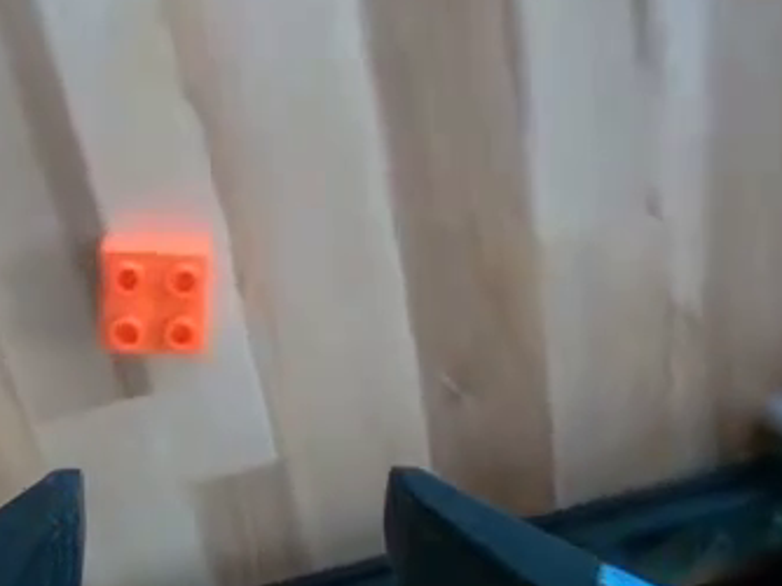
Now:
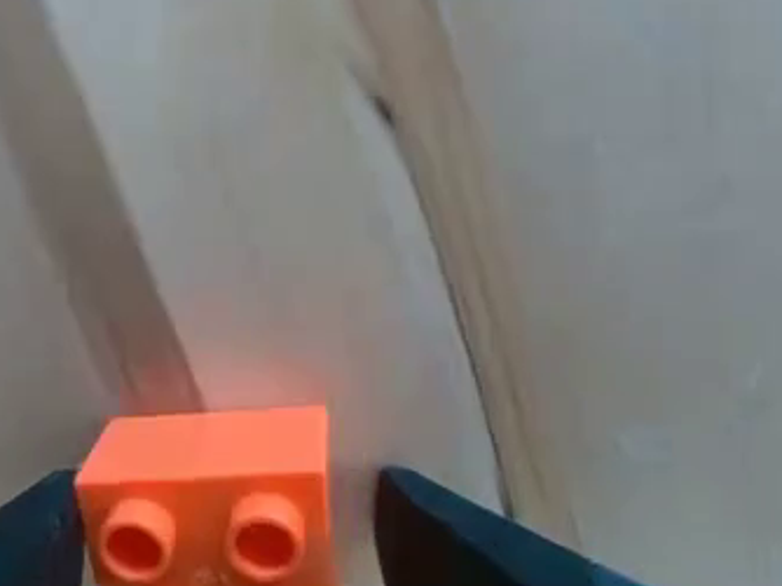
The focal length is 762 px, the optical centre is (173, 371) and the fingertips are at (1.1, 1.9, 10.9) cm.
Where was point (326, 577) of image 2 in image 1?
[203, 299]
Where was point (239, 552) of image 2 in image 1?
[173, 284]
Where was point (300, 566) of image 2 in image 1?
[195, 292]
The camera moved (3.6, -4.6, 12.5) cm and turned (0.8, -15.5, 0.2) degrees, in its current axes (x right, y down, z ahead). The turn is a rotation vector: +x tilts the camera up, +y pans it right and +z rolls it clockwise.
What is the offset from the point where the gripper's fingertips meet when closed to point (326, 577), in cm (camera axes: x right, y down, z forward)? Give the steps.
In image 1: (203, 299)
Lens distortion: small
Without the rotation = (203, 299) rotated by (-0.8, 15.5, -0.2) degrees = (417, 306)
Shift in y = 306 − 577 = -271 px
Pixels from centre = 306 − 371 = -65 px
Depth = (focal length × move down − pixels from centre × move ahead) / shift = (762 × (-4.6) − (-65) × 12.5) / (-271) = (-3505.2 − (-812.5)) / (-271) = -2692.7 / (-271) = 9.9 cm
Right of the camera = (x − centre x) × depth / focal length = (326 − 173) × 9.9 / 762 = 2.0 cm
Down from the camera = (y − centre y) × depth / focal length = (577 − 371) × 9.9 / 762 = 2.7 cm
From the fingertips = (right, down, depth) − fingertips = (2.0, 2.7, 9.9) − (1.1, 1.9, 10.9) = (0.9, 0.8, -1.0) cm
Between the fingers? yes
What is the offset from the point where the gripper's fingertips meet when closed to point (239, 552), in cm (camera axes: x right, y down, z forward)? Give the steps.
In image 1: (173, 284)
Lens distortion: small
Without the rotation = (173, 284) rotated by (-0.8, 15.5, -0.2) degrees = (384, 291)
Shift in y = 291 − 552 = -261 px
Pixels from centre = 291 − 371 = -80 px
Depth = (focal length × move down − pixels from centre × move ahead) / shift = (762 × (-4.6) − (-80) × 12.5) / (-261) = (-3505.2 − (-1000)) / (-261) = -2505.2 / (-261) = 9.6 cm
Right of the camera = (x − centre x) × depth / focal length = (239 − 173) × 9.6 / 762 = 0.8 cm
Down from the camera = (y − centre y) × depth / focal length = (552 − 371) × 9.6 / 762 = 2.3 cm
From the fingertips = (right, down, depth) − fingertips = (0.8, 2.3, 9.6) − (1.1, 1.9, 10.9) = (-0.3, 0.4, -1.3) cm
Between the fingers? yes
